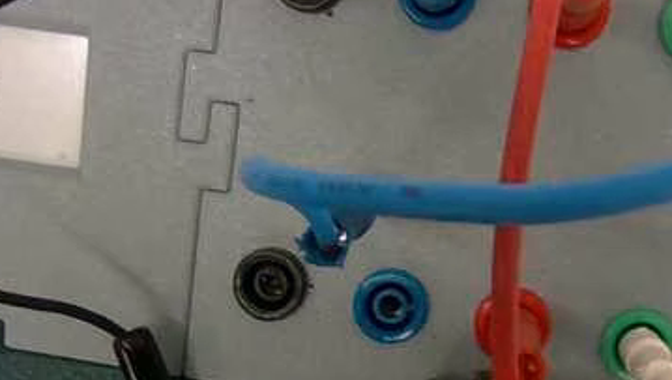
Based on this photo, what's the distance between point [214, 367] and point [319, 319] in cm? Just the number. Answer: 2
Distance from point [369, 32] to point [605, 30] in cm? Just the number. Answer: 4
Is point [671, 298] out past 5.9 cm from the camera? Return a boolean. Answer: true
What distance is point [369, 32] from the camera at in cm? Just the number. Answer: 14
